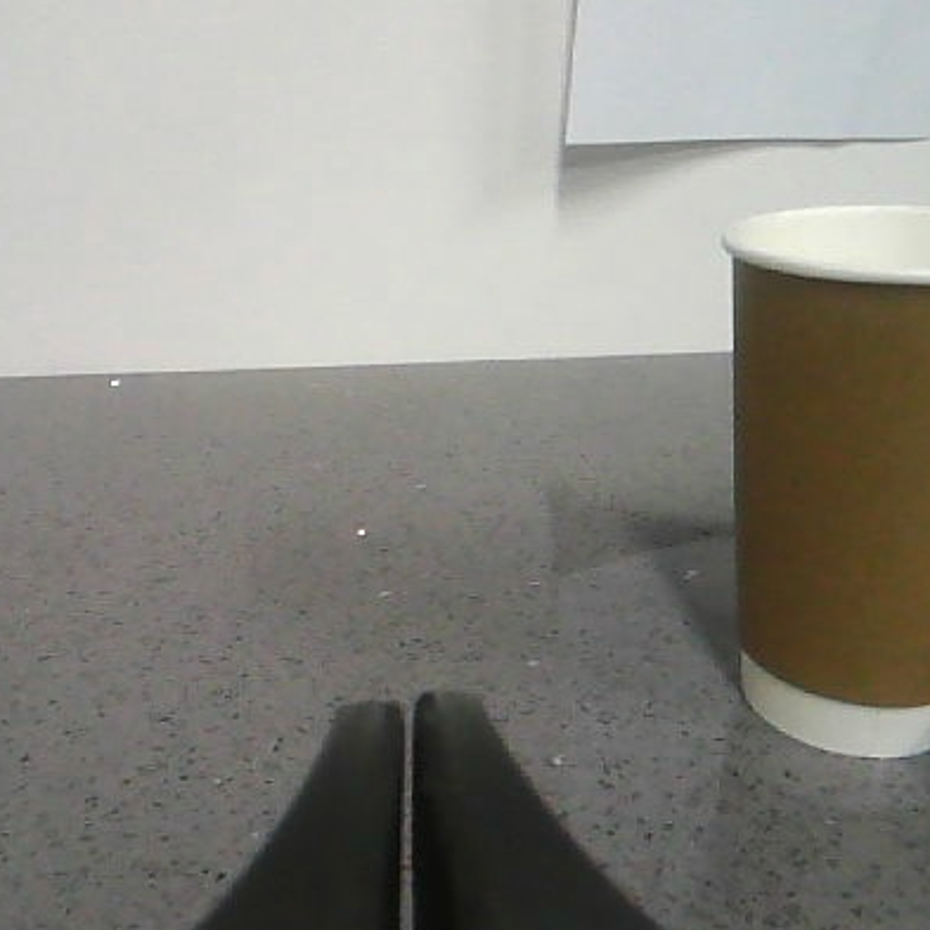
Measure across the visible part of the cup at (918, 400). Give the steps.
Physical size ≈ 14.4 cm
Edges: (918, 207), (918, 753)
Size in the image = 753 − 207 = 546 px
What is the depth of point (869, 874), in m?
0.25
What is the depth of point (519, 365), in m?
0.64
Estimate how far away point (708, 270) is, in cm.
63.5
